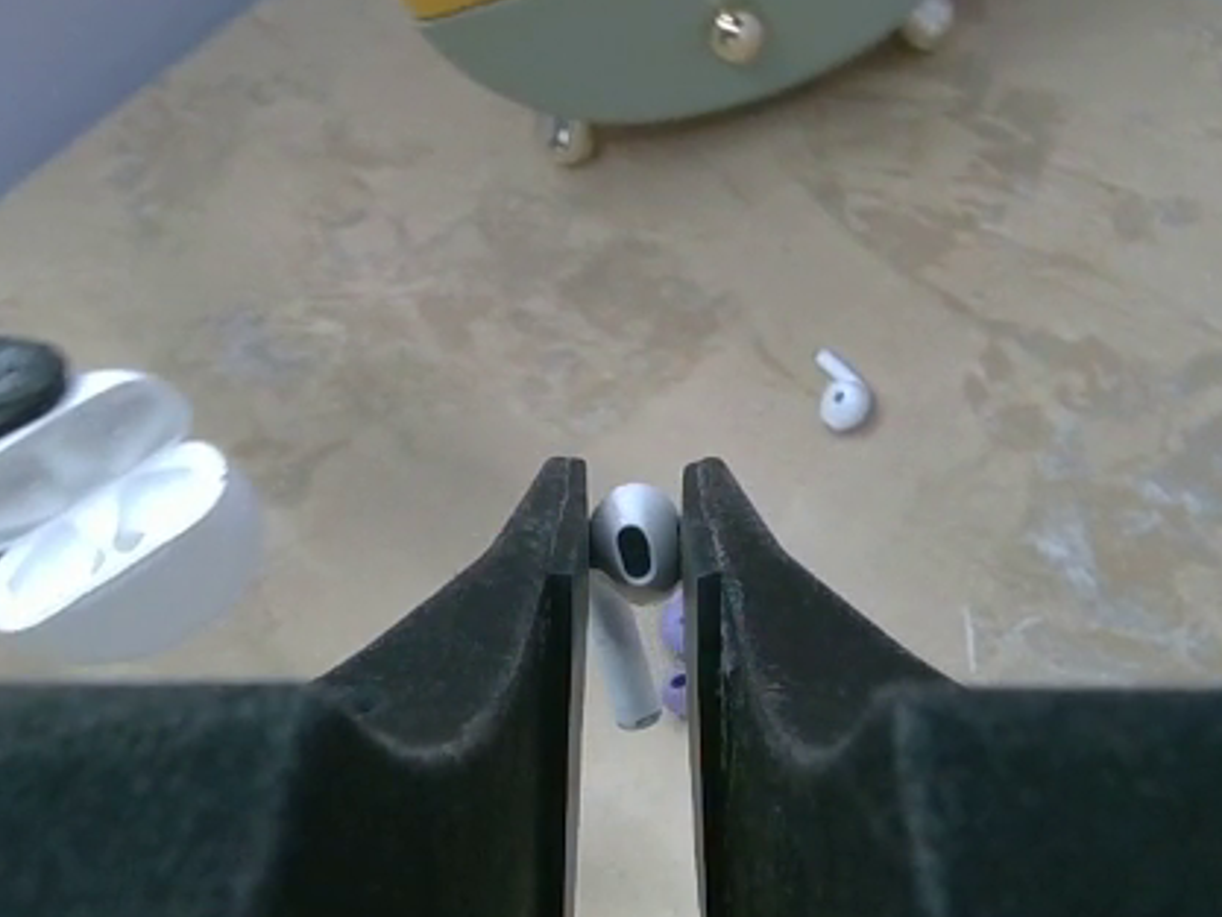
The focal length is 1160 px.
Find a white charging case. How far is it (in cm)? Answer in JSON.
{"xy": [115, 522], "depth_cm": 20.6}
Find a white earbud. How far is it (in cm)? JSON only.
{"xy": [845, 402], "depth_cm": 36.6}
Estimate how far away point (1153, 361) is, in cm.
35.8
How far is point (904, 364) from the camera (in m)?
0.383
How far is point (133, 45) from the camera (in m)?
0.646
